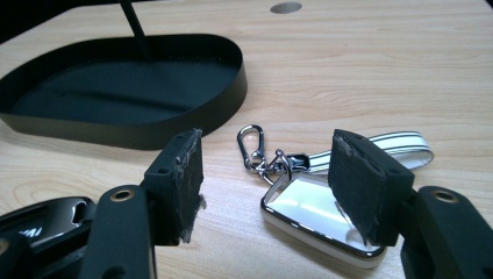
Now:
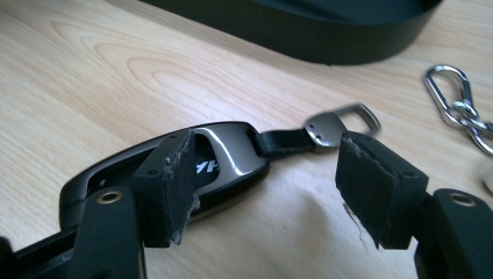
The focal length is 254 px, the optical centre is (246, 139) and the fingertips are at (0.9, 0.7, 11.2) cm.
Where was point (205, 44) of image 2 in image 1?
[78, 158]
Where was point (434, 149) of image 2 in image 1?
[234, 195]
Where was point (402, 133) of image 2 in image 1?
[213, 188]
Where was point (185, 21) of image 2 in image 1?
[67, 143]
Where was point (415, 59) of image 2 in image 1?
[236, 125]
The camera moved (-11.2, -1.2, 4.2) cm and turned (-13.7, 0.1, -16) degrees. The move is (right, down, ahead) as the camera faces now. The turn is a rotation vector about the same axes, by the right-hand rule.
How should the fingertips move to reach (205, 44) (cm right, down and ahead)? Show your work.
Same point in image 1: (78, 158)
Lens distortion: small
Corrected for the turn = (78, 158) rotated by (13.7, -0.1, 16) degrees = (82, 48)
Parallax in x = 82 - 205 = -123 px
Pixels from centre = 82 - 246 = -164 px
Depth = (focal length · move right - pixels from centre · move ahead) / parallax = (254 · (-11.2) - (-164) · 4.2) / (-123) = (-2844.8 - (-688.8)) / (-123) = -2156 / (-123) = 17.5 cm
Right of the camera = (x - centre x) · depth / focal length = (205 - 246) · 17.5 / 254 = -2.8 cm
Down from the camera = (y - centre y) · depth / focal length = (44 - 139) · 17.5 / 254 = -6.5 cm
Offset = (right, down, depth) - fingertips = (-2.8, -6.5, 17.5) - (0.9, 0.7, 11.2) = (-3.7, -7.2, 6.3) cm
Would the fingertips close on that exact spot? no
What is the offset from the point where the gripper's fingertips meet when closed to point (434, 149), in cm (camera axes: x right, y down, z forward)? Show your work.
Same point in image 1: (234, 195)
Lens distortion: small
Corrected for the turn = (234, 195) rotated by (13.7, -0.1, 16) degrees = (228, 129)
Parallax in x = 228 - 434 = -206 px
Pixels from centre = 228 - 246 = -18 px
Depth = (focal length · move right - pixels from centre · move ahead) / parallax = (254 · (-11.2) - (-18) · 4.2) / (-206) = (-2844.8 - (-75.6)) / (-206) = -2769.2 / (-206) = 13.4 cm
Right of the camera ≈ 10.1 cm
Down from the camera ≈ 0.5 cm
Offset = (right, down, depth) - fingertips = (10.1, 0.5, 13.4) - (0.9, 0.7, 11.2) = (9.2, -0.2, 2.2) cm
Would the fingertips close on that exact spot? no
